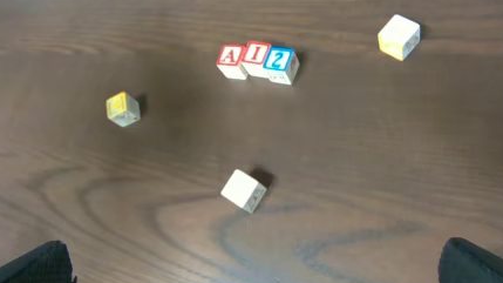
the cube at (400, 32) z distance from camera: 0.390 meters.
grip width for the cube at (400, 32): 0.038 meters.
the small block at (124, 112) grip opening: 0.042 meters.
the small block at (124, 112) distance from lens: 0.488 meters.
